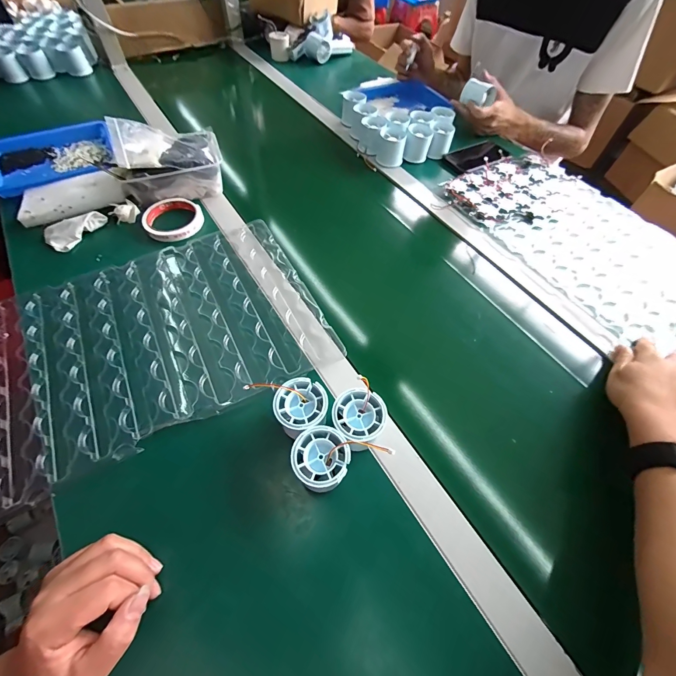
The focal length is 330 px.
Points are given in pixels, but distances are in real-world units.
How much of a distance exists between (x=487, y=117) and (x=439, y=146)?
0.442 feet

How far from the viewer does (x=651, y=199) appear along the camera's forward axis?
4.117 feet

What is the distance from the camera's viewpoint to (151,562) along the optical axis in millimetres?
287

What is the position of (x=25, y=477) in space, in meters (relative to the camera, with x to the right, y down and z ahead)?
(-0.320, 0.143, 0.335)

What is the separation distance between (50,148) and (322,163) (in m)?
0.994

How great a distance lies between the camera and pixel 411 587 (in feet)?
1.145

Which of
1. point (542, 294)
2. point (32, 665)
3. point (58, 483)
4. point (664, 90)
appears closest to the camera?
point (32, 665)

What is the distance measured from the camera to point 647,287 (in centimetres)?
50.1

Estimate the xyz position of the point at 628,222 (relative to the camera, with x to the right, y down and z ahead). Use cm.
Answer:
(52.8, -21.0, 59.4)

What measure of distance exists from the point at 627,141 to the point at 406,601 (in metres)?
2.529

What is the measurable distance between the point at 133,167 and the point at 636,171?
95.00 inches

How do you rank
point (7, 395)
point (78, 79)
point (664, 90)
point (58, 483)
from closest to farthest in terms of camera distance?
point (58, 483) → point (7, 395) → point (78, 79) → point (664, 90)

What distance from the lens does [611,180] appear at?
1904 millimetres

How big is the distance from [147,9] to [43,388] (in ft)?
3.236

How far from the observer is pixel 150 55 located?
2.870 feet

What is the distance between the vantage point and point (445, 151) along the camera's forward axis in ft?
2.226

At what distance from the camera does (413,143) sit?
2.138 feet

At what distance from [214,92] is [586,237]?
1205 millimetres

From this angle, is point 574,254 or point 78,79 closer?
point 574,254

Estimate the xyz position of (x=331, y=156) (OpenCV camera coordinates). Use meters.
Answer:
(-0.027, -0.759, 1.368)

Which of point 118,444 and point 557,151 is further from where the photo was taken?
point 557,151

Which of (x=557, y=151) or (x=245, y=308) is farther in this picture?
(x=557, y=151)

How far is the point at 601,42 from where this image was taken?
2.262 ft
